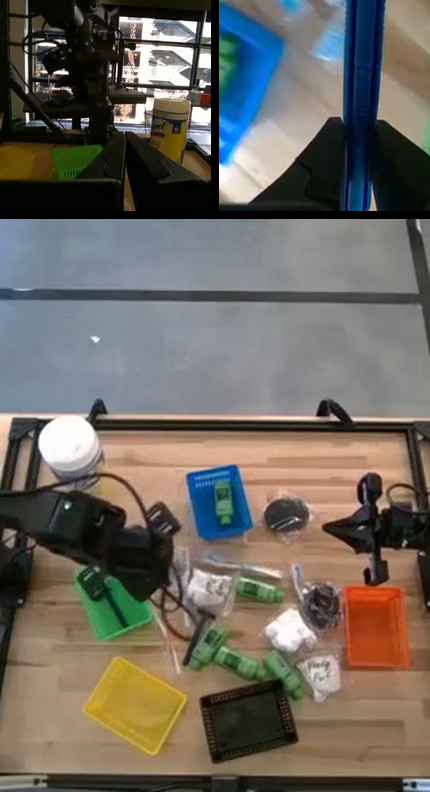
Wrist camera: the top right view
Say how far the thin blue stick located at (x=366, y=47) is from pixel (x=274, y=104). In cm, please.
29.8cm

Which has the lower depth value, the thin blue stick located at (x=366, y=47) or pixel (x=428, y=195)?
Pixel (x=428, y=195)

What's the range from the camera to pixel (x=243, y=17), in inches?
13.3in

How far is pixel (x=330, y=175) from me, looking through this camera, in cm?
6.8cm

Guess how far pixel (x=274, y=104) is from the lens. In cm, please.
37.5cm

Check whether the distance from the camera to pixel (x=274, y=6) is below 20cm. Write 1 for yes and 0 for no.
0

